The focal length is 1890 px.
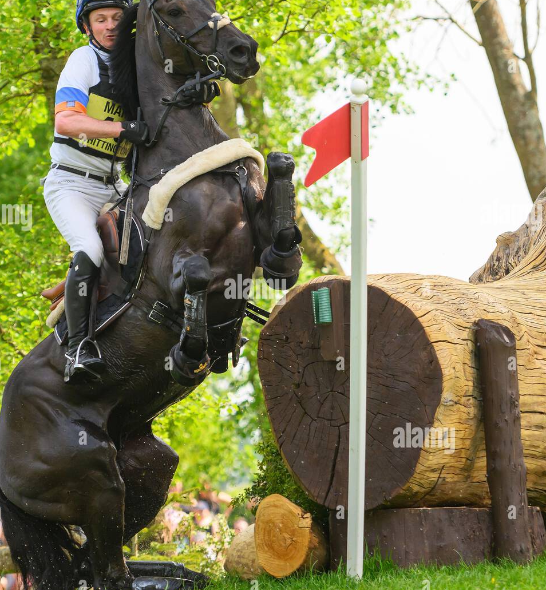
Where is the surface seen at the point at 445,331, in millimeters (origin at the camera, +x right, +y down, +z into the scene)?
(992, 211, 10899)

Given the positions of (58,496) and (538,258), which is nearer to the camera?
(58,496)

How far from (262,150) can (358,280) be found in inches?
819

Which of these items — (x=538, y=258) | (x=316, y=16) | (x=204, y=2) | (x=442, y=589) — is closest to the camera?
(x=442, y=589)

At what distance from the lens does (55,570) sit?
12444mm

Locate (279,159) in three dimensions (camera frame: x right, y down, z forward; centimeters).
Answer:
(4, -73, 1024)

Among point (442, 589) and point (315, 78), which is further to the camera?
point (315, 78)

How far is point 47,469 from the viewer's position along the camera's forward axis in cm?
1169

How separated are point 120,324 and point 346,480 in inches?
64.7

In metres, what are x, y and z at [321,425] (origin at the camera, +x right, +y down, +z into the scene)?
(0.29, 0.79, 11.42)

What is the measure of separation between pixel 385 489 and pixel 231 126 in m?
16.8

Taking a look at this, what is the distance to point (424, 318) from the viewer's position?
35.7ft

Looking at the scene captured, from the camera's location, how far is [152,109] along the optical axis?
11359 millimetres

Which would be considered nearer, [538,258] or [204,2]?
[204,2]

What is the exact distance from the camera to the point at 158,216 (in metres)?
10.9

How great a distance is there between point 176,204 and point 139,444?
2631 mm

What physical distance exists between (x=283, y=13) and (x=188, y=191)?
49.2 feet

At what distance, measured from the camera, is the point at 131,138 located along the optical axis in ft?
36.8

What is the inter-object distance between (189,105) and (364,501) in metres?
2.57

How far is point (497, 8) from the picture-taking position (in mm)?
29633

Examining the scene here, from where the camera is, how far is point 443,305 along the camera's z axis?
37.2 ft

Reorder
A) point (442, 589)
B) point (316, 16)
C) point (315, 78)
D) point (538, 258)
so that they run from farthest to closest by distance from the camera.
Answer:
point (315, 78), point (316, 16), point (538, 258), point (442, 589)

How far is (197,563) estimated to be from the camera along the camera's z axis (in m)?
20.3
